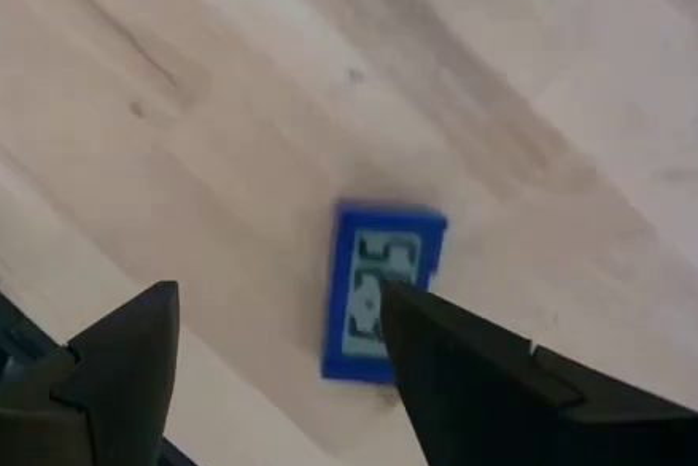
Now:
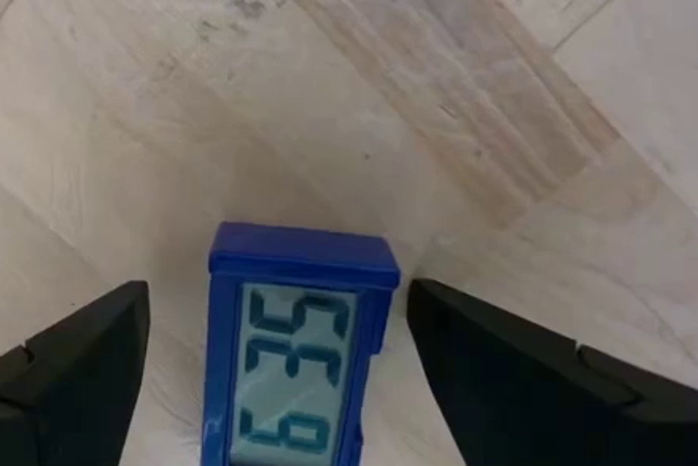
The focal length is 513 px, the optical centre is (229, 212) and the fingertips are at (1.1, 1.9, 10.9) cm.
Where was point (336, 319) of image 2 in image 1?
[409, 253]
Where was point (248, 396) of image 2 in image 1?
[354, 306]
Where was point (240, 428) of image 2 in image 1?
[349, 328]
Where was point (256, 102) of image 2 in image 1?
[362, 127]
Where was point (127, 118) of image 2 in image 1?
[286, 136]
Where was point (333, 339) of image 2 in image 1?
[406, 265]
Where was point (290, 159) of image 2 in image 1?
[379, 160]
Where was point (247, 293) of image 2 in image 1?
[356, 238]
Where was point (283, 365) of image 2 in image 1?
[377, 283]
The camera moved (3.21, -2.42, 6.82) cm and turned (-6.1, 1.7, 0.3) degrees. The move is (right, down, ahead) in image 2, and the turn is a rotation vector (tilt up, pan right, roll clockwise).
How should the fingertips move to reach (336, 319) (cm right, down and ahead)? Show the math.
Match in image 1: (409, 253)
Lens distortion: small
With the camera's turn undone = (409, 253) rotated by (6.1, -1.7, -0.3) degrees = (392, 197)
Shift in y = 197 - 319 = -122 px
Pixels from centre = 197 - 212 = -15 px
Depth = (focal length * move down - pixels from centre * move ahead) / shift = (513 * (-2.42) - (-15) * 6.82) / (-122) = (-1241.46 - (-102.3)) / (-122) = -1139.16 / (-122) = 9.3 cm
Right of the camera = (x - centre x) * depth / focal length = (336 - 229) * 9.3 / 513 = 1.9 cm
Down from the camera = (y - centre y) * depth / focal length = (319 - 212) * 9.3 / 513 = 1.9 cm
From the fingertips = (right, down, depth) - fingertips = (1.9, 1.9, 9.3) - (1.1, 1.9, 10.9) = (0.8, 0.0, -1.6) cm
Would the fingertips close on that exact spot? yes
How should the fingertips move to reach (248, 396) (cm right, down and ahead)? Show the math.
Match in image 1: (354, 306)
Lens distortion: small
With the camera's turn undone = (354, 306) rotated by (6.1, -1.7, -0.3) degrees = (337, 249)
Shift in y = 249 - 396 = -147 px
Pixels from centre = 249 - 212 = 37 px
Depth = (focal length * move down - pixels from centre * move ahead) / shift = (513 * (-2.42) - 37 * 6.82) / (-147) = (-1241.46 - 252.34) / (-147) = -1493.8 / (-147) = 10.2 cm
Right of the camera = (x - centre x) * depth / focal length = (248 - 229) * 10.2 / 513 = 0.4 cm
Down from the camera = (y - centre y) * depth / focal length = (396 - 212) * 10.2 / 513 = 3.7 cm
From the fingertips = (right, down, depth) - fingertips = (0.4, 3.7, 10.2) - (1.1, 1.9, 10.9) = (-0.7, 1.8, -0.7) cm
Would the fingertips close on that exact spot? maybe
